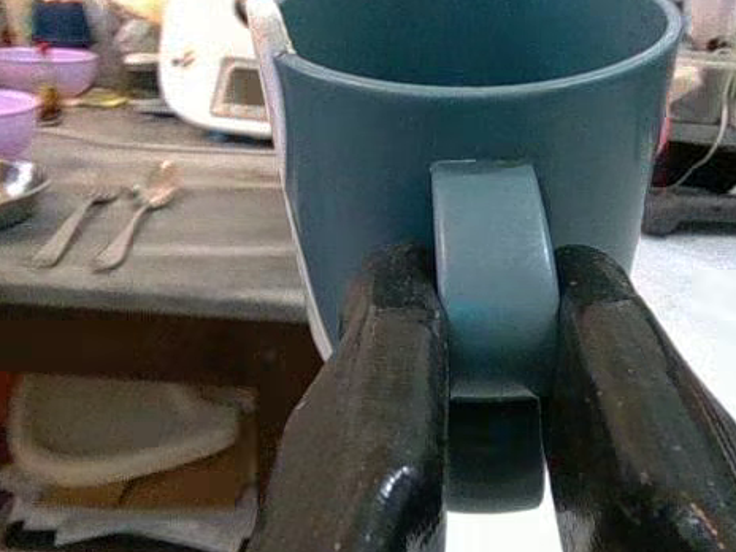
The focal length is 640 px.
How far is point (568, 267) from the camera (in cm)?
8.3
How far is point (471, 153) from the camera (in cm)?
9.2
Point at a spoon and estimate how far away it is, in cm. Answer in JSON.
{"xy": [161, 187], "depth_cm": 61.0}
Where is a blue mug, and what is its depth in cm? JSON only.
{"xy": [467, 108], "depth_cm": 8.8}
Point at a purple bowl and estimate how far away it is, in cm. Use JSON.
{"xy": [19, 69], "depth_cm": 88.0}
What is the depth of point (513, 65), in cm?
16.2
